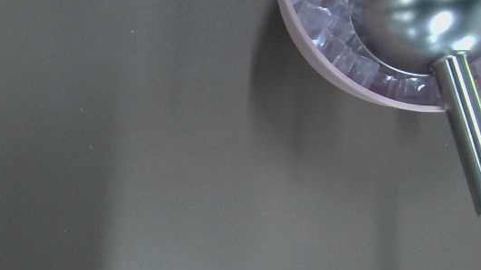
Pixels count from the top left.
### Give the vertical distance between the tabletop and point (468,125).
around 0.112 meters

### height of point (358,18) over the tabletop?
around 0.067 meters

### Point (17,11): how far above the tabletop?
around 0.000 meters

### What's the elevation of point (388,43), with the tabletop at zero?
around 0.081 meters

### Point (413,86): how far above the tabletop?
around 0.076 meters

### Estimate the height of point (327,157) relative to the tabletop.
around 0.000 meters

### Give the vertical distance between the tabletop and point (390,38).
around 0.083 meters

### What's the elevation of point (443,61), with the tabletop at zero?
around 0.097 meters

